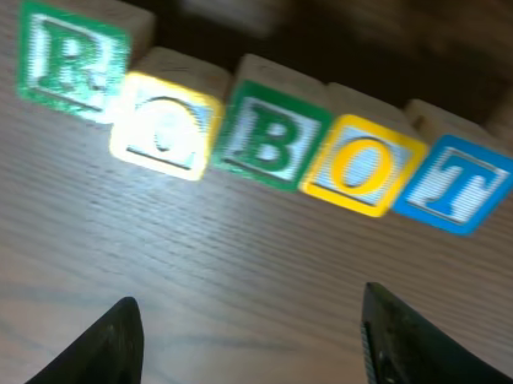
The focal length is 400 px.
Seen from behind a backlit sign showing this photo, does the yellow-faced cube located at (372, 152) appear to the left or right of the green-faced cube located at (86, 32)? left
Were the green-faced cube located at (86, 32) moved across to the gripper's other side, would it appear left of the gripper in the image? no
Starting a slow upward pan at the bottom of the picture, which would a viewer see before the other: the yellow-faced cube located at (372, 152) or the green-faced cube located at (86, 32)? the yellow-faced cube
